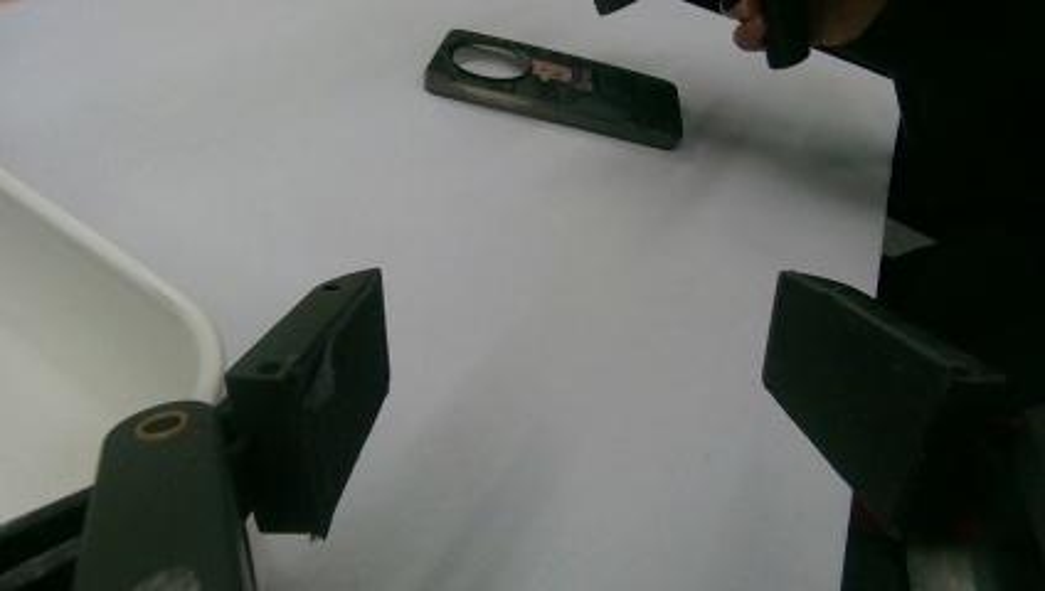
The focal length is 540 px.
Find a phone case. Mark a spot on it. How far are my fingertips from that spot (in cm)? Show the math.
Where the fingertips would meet: at (570, 326), depth ≈ 11.2 cm
Phone case: at (570, 92), depth ≈ 33.8 cm
Ahead = object depth − fingertip depth = 33.8 − 11.2 = 22.6 cm
Right of the fingertips ≈ 2.2 cm
Down from the fingertips ≈ -13.5 cm
Distance = √(ahead² + right² + down²) = √(22.6² + 2.2² + (-13.5)²) = 26.4 cm
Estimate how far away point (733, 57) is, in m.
0.450
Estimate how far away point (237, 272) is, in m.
0.211
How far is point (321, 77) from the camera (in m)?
0.318
